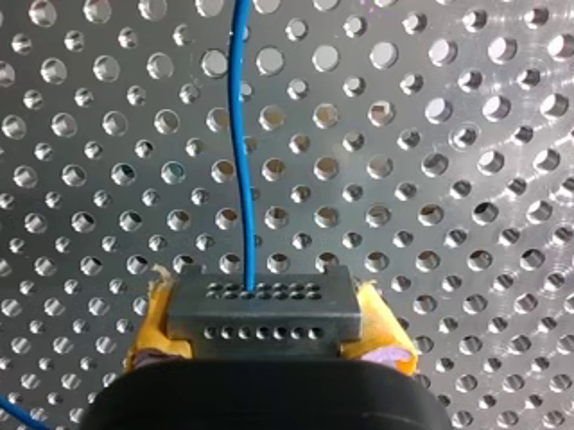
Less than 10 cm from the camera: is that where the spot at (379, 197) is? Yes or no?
No.
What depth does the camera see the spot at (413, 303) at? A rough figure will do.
23 cm.
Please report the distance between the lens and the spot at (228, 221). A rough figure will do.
22 cm.
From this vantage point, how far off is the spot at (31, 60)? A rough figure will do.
20 cm.
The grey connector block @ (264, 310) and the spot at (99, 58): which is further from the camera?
The spot at (99, 58).
